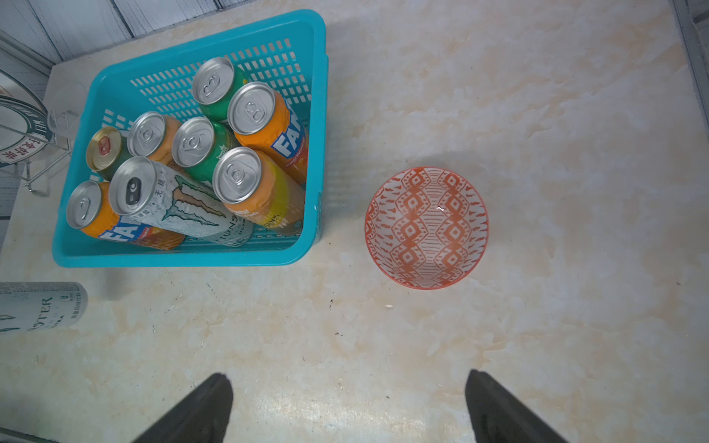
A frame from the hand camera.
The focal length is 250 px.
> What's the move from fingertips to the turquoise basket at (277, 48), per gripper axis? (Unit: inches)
3.6 inches left / 5.6 inches up / 11.7 inches forward
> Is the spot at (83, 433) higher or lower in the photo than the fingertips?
lower
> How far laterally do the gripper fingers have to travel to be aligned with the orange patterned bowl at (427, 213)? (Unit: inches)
3.4 inches right
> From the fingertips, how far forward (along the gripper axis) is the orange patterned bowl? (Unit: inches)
about 7.9 inches
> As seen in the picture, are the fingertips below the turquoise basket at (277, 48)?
yes
